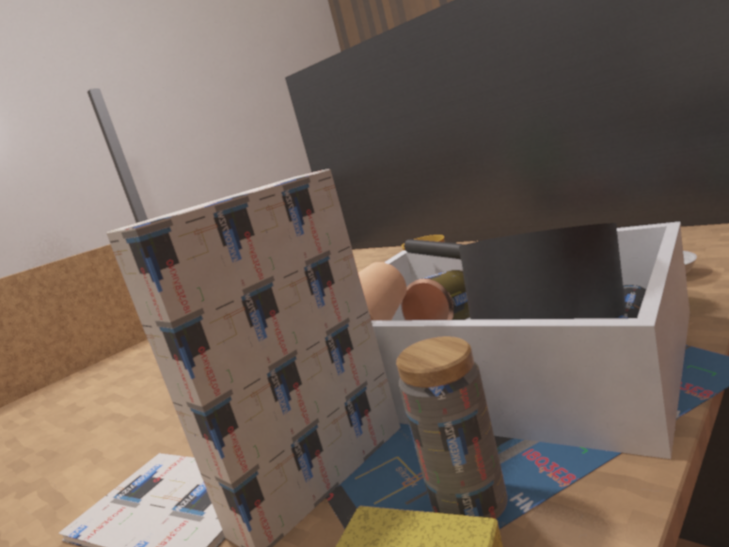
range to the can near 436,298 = 0.635 m
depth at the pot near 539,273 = 0.496 m
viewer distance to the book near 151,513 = 0.516 m
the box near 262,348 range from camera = 0.433 m
